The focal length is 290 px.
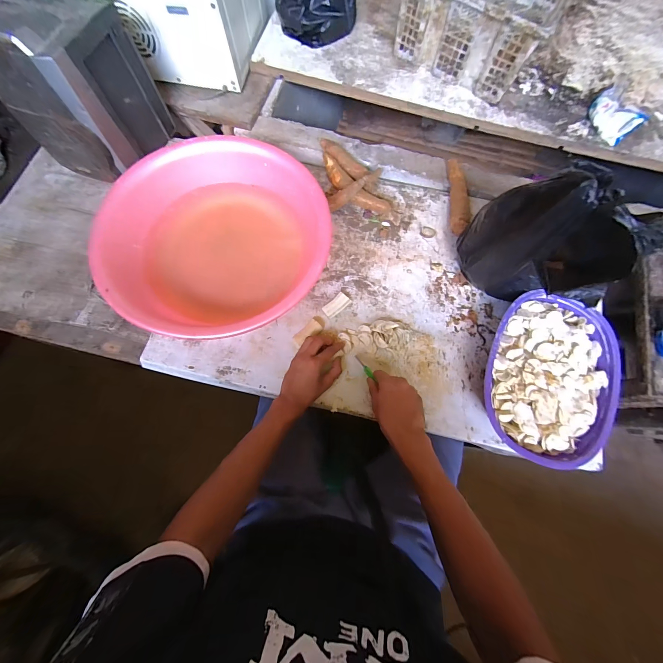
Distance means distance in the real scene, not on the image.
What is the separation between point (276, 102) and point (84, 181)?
52.1 cm

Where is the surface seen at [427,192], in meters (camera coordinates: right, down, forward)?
(0.228, -0.331, 0.697)

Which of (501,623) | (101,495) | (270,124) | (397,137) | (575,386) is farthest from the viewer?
(397,137)

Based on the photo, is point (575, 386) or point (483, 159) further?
point (483, 159)

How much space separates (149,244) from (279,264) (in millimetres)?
271

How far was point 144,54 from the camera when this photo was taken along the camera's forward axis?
2.236 ft

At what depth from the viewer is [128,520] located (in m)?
1.01

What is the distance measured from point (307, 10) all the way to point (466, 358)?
89.3cm

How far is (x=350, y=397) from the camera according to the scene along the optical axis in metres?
0.56

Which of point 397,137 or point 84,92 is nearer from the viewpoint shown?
point 84,92

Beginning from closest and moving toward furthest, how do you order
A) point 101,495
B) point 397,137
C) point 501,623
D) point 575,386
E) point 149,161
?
point 501,623 → point 575,386 → point 149,161 → point 101,495 → point 397,137

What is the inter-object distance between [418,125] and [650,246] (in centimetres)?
140.6

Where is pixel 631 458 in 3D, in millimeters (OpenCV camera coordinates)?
(1210, 512, 1179)

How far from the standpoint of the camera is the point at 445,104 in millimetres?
731

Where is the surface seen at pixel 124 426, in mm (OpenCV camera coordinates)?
(-828, 380, 1168)

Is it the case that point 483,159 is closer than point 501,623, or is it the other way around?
point 501,623

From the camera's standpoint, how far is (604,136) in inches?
27.72

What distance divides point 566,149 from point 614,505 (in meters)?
1.40

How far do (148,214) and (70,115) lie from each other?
19.3cm

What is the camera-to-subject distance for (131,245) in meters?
0.59

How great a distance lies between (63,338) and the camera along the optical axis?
1.919 feet

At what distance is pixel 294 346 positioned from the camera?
573mm

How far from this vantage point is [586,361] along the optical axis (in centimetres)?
51.9
